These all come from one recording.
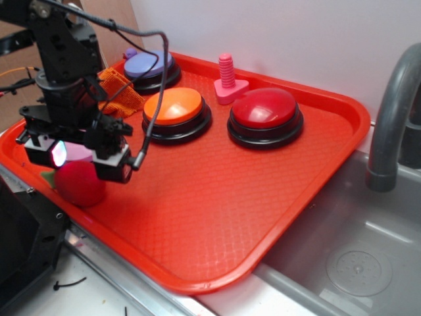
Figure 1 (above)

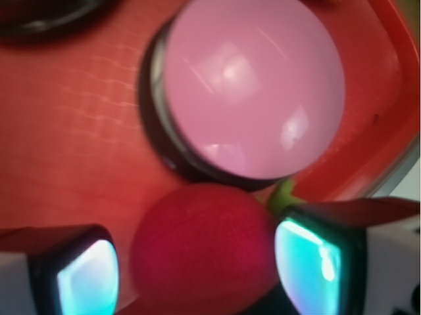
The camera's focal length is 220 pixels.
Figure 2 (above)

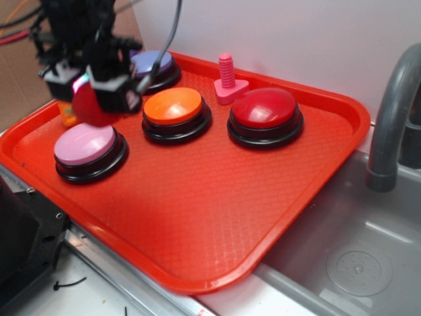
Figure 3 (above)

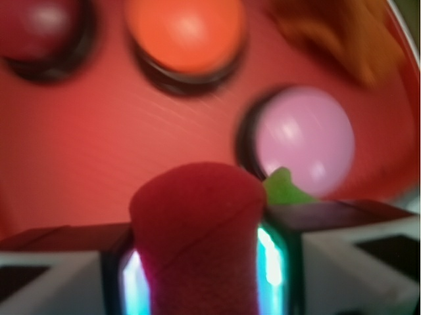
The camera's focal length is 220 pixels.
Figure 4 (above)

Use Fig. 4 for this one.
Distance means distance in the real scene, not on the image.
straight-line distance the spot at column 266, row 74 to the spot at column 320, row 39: 0.047 meters
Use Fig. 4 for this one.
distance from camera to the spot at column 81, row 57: 0.155 meters
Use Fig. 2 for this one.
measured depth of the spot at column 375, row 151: 0.112 meters
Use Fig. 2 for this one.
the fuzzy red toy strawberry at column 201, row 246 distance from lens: 0.063 meters
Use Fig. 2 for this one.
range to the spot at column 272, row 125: 0.075 meters
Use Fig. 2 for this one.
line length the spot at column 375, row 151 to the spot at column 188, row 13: 0.117 meters
